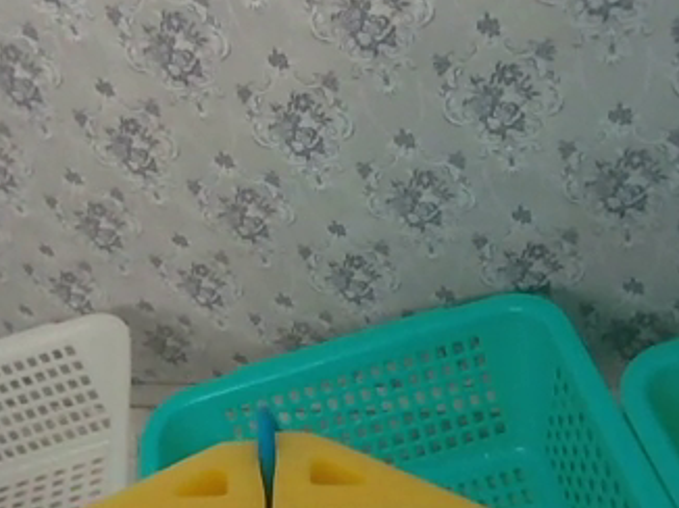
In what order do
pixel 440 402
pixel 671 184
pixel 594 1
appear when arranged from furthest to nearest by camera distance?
pixel 440 402
pixel 671 184
pixel 594 1

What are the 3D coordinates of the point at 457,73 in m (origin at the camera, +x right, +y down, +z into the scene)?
(0.063, -0.097, 0.438)

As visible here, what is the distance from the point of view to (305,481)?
0.083 metres

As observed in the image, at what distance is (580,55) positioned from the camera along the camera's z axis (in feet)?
1.372

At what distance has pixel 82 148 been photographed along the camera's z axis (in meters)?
0.524

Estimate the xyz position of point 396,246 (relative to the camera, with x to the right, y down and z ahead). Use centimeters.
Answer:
(3.6, -0.6, 53.6)

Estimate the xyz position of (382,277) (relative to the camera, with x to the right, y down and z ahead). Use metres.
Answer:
(0.027, 0.015, 0.557)

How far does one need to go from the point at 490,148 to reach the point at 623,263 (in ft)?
0.379

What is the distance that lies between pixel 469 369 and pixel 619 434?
11.5 cm

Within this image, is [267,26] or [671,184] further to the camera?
[671,184]

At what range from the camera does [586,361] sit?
1.513 ft

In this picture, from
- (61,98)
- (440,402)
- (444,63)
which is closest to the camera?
(444,63)

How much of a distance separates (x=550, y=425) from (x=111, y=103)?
33.2 cm

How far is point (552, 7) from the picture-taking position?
40.2cm

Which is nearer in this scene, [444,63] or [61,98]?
[444,63]

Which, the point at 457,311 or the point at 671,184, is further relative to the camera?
the point at 457,311

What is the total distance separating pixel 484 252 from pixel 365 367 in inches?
4.07

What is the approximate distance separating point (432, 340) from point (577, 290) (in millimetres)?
102

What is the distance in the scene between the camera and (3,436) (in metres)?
0.625

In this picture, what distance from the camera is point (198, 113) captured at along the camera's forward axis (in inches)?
19.11

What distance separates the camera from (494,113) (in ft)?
1.480

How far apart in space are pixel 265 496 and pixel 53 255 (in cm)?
56.8

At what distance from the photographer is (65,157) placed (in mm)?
531
